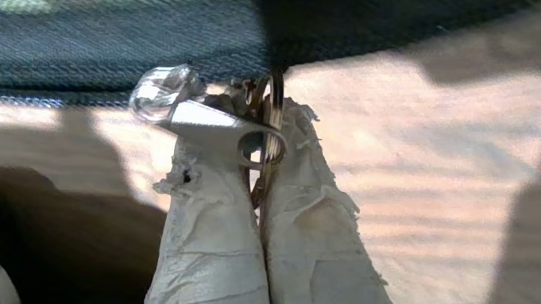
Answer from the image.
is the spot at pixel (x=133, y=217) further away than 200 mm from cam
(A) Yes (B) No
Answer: (A) Yes
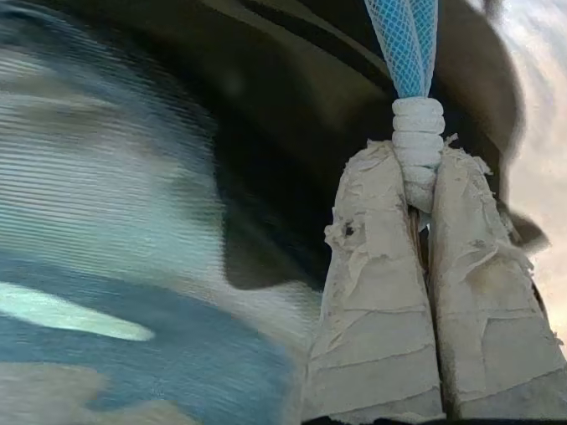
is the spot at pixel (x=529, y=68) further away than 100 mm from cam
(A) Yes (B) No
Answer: (A) Yes
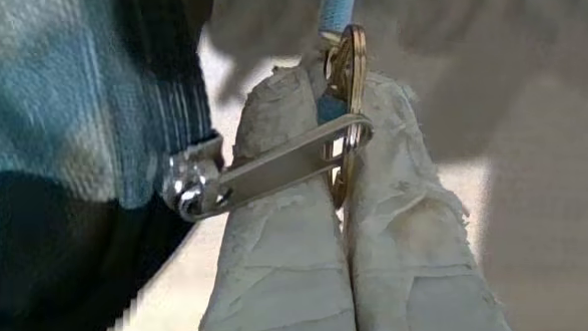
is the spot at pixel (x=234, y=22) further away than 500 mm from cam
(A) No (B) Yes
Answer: (A) No
